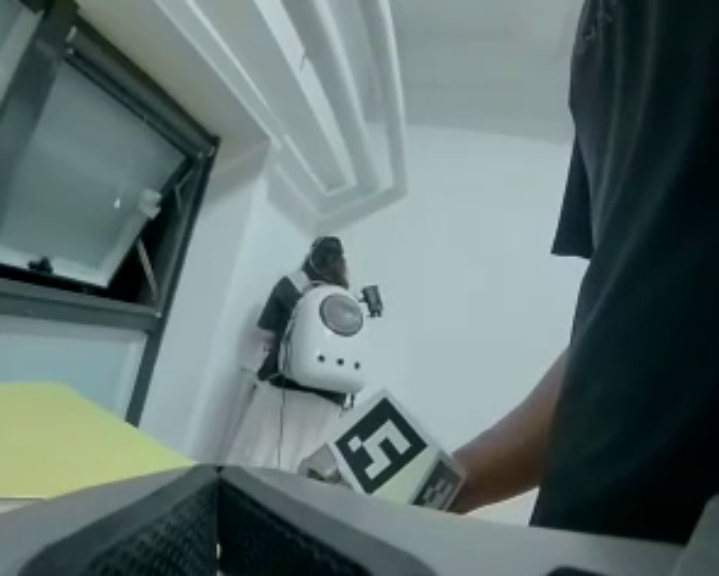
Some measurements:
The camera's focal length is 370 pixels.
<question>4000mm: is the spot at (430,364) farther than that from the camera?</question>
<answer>no</answer>
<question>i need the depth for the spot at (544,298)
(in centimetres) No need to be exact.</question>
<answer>approx. 206cm</answer>
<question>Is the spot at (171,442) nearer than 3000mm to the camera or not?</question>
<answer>yes</answer>
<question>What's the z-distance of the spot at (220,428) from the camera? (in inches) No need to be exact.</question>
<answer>approx. 61in</answer>
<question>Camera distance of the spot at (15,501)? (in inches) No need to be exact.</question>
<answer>approx. 10in</answer>
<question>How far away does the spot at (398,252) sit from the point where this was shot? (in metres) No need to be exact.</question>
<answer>approx. 2.19m</answer>
